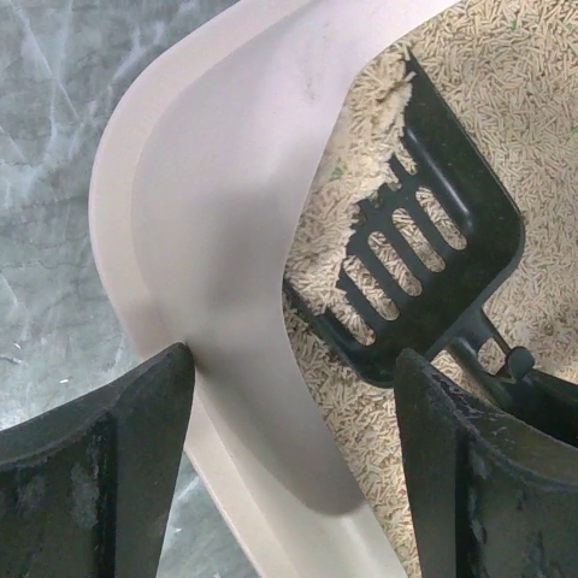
TCP advance needed to reach the litter box located at column 222, row 157 (inches): 0.3
the litter box located at column 222, row 157 offset from gripper (L/R) (inches; positive means left): 0.5
